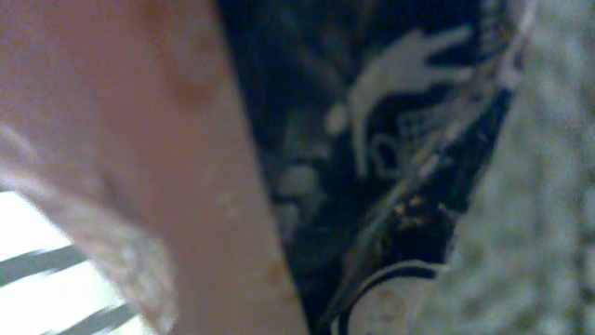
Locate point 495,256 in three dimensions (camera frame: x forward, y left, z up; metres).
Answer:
(0.218, -0.143, -0.064)

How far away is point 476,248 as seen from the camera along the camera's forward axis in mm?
223

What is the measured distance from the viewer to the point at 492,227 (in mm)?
218

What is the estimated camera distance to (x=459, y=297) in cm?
22.8

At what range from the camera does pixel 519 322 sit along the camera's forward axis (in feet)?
0.696

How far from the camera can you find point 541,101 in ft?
0.660

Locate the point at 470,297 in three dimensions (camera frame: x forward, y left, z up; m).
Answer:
(0.225, -0.129, -0.097)

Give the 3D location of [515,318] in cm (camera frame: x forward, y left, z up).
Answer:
(21.3, -15.4, -10.7)

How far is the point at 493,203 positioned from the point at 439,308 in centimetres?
9.0

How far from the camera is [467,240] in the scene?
0.225 metres

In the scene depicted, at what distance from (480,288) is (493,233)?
44 mm

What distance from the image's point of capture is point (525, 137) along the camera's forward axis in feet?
0.676

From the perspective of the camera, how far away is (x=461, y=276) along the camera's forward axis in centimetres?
22.8

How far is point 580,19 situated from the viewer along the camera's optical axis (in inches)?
7.52
